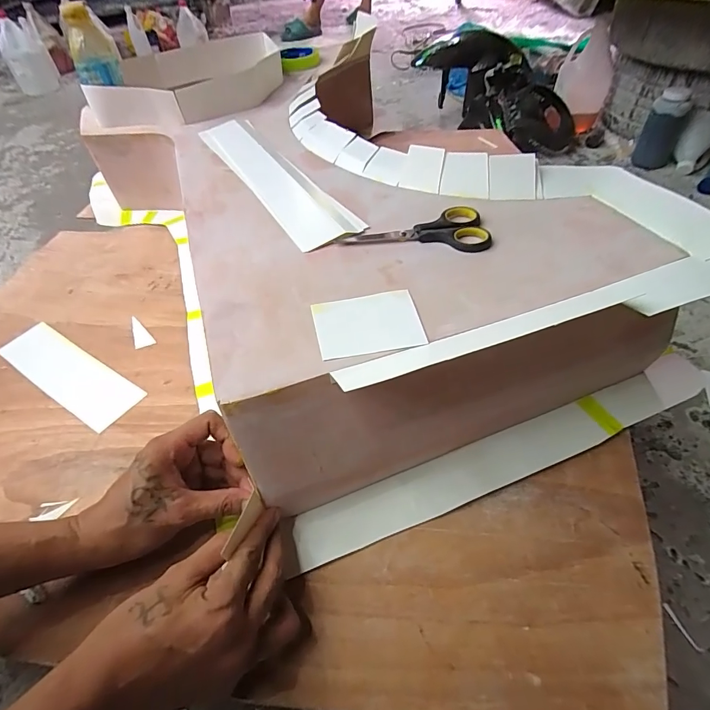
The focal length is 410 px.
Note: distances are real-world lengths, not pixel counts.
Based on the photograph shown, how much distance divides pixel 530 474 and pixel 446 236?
22.5 cm

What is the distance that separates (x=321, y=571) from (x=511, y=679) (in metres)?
0.149

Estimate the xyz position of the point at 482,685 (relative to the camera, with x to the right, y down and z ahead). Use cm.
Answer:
(8.5, 22.1, 27.2)

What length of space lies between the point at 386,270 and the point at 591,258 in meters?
0.173

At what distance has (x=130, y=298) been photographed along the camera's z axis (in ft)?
1.852

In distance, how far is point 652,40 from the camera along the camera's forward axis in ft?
3.745

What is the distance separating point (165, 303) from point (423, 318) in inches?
15.57

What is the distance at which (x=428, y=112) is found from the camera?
1.618 meters

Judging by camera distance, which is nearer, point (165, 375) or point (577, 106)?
point (165, 375)

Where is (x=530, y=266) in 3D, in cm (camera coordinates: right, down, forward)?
(14.9, -7.5, 34.4)

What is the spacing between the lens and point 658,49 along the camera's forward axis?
1.145 meters

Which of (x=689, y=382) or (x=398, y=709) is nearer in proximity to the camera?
(x=398, y=709)

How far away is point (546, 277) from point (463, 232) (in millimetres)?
85

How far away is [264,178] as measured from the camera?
0.505 m

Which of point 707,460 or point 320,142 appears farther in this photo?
point 707,460

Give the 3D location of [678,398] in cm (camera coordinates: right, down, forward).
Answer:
(31.5, 4.3, 39.6)

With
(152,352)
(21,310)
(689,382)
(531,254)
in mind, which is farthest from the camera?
(21,310)

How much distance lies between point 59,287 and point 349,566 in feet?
1.850

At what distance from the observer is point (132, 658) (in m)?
0.228

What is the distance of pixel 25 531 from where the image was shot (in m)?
0.286

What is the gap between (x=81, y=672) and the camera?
223 mm

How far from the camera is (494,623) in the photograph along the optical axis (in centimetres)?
29.4

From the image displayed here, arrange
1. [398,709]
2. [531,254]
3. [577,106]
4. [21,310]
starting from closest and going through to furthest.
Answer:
[398,709] < [531,254] < [21,310] < [577,106]
